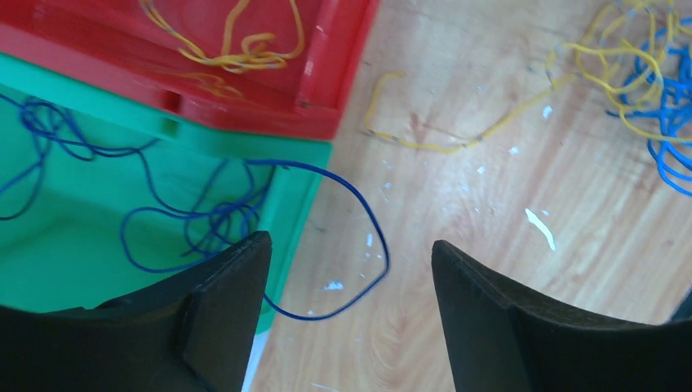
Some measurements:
What's the depth of the point at (521, 273) in this frame in millimetres?
229 mm

What's the depth of the point at (503, 294) in this frame in millimetres?
88 mm

What's the depth of the point at (338, 21) in this frame in millimetres?
142 mm

What's the depth of the point at (132, 121) in this frame in millimetres?
124 mm

What's the depth of the point at (92, 111) in this frame in millimetres?
123 mm

